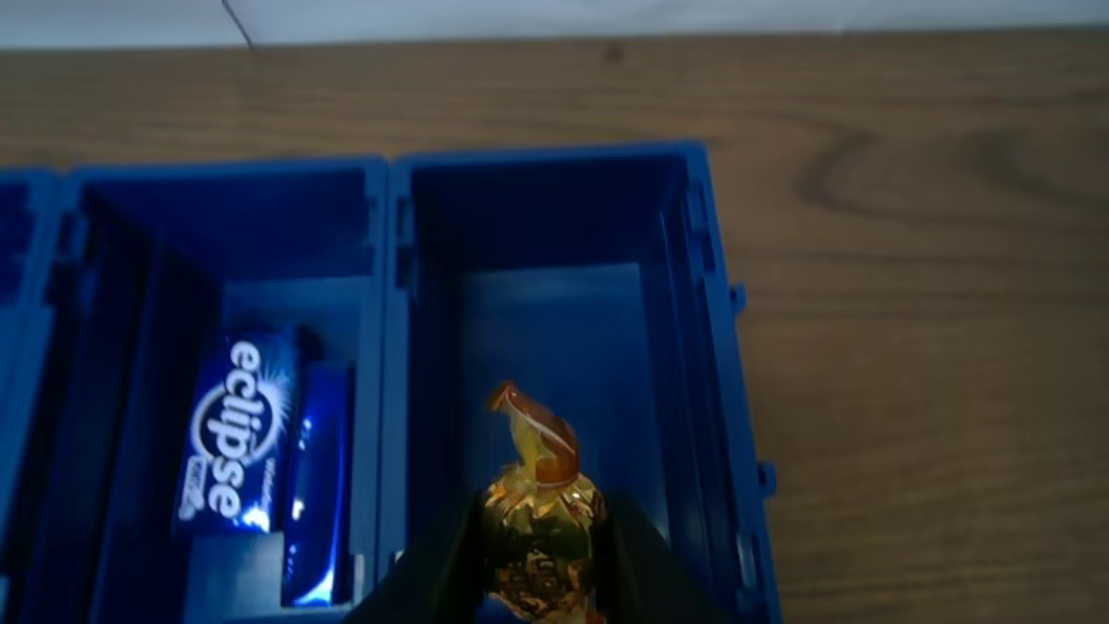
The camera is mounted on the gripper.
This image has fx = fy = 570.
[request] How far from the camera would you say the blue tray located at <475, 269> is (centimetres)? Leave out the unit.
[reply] 24.5
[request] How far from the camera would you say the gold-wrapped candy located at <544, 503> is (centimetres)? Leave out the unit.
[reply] 8.5
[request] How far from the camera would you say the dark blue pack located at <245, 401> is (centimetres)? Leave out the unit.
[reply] 20.6
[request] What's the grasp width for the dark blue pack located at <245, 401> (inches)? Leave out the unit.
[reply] 1.5
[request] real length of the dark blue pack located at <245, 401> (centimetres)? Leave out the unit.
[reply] 7.1
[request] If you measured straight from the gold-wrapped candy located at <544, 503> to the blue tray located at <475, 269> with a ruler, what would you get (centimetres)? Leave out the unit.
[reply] 17.0
